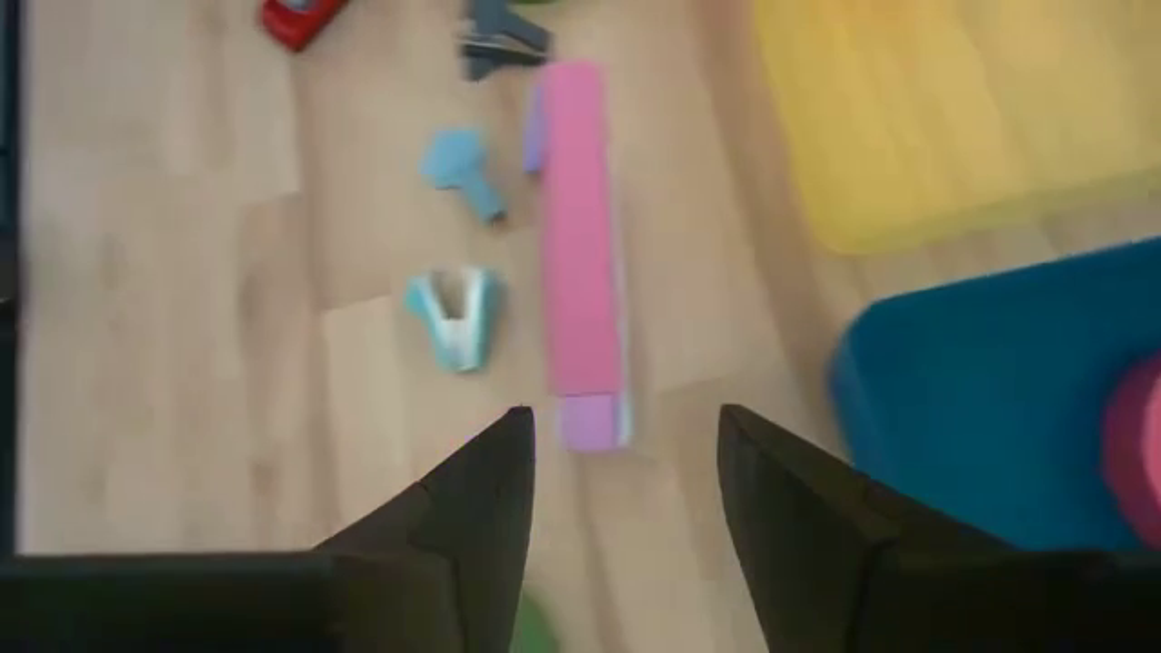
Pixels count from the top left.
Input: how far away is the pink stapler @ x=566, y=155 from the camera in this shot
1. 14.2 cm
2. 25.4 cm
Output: 2. 25.4 cm
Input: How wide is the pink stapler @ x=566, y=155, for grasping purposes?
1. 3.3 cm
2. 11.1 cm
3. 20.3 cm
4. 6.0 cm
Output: 1. 3.3 cm
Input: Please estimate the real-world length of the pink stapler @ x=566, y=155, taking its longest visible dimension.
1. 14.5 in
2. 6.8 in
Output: 2. 6.8 in
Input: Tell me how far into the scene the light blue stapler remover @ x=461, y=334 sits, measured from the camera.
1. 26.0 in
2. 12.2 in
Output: 2. 12.2 in
